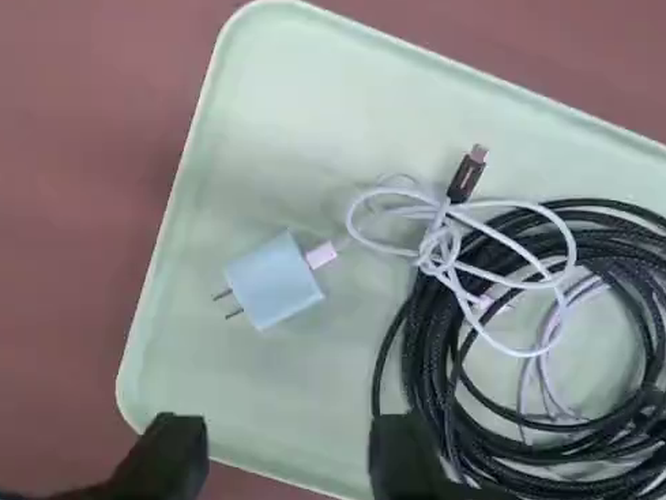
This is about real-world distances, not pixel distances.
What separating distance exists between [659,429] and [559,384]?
0.066 m

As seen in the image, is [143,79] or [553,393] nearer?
[143,79]

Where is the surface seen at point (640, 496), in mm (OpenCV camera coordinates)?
(193, 155, 326)

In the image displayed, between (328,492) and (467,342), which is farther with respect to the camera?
(328,492)

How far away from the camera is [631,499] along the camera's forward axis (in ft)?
1.066

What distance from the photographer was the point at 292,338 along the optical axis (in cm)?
32.0

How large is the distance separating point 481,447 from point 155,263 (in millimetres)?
228

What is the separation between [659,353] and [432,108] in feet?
0.652

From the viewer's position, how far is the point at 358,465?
0.336m

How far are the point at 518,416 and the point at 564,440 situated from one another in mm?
38

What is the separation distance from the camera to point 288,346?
32.1cm

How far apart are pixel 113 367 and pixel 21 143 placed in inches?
5.55

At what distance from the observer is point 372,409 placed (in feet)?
1.077

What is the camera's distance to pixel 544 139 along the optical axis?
0.304m

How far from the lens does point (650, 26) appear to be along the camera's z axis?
0.970 ft

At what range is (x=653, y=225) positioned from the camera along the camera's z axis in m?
0.314

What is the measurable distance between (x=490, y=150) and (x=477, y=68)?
0.150ft

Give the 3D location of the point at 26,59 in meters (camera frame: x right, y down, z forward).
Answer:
(-0.168, -0.104, 0.286)

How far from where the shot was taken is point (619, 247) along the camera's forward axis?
11.87 inches

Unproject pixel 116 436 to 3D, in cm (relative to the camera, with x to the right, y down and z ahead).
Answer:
(-13.8, 11.9, 32.8)

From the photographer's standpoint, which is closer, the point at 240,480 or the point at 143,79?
the point at 143,79
